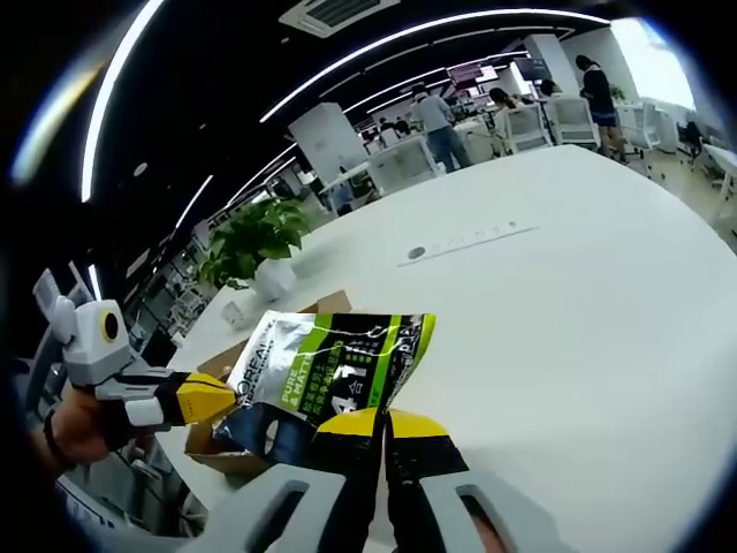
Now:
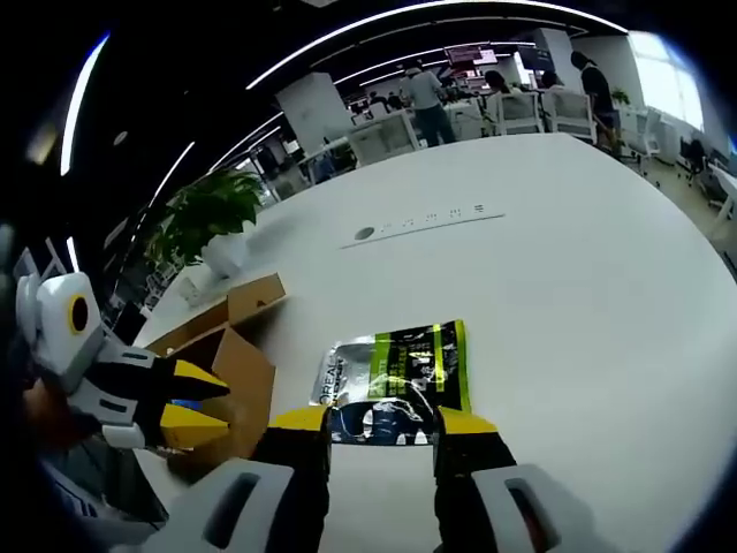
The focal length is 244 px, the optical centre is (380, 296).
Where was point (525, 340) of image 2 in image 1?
[567, 319]
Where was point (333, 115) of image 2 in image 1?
[346, 144]
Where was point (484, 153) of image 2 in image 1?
[501, 173]
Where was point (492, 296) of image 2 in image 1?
[537, 291]
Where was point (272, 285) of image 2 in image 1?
[340, 300]
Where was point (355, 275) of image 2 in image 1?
[417, 288]
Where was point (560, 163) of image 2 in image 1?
[572, 175]
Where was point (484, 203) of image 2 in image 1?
[515, 219]
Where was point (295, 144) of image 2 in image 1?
[311, 175]
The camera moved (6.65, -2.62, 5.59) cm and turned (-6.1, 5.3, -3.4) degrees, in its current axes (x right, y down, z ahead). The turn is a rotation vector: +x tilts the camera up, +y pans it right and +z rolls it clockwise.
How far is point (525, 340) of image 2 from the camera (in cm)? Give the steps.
In image 1: (567, 319)
Lens distortion: too large to triangulate
Depth by eye ≈ 19.5 cm
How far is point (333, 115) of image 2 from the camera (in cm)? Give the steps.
In image 1: (346, 144)
Lens distortion: too large to triangulate
Depth by eye ≈ 410.1 cm
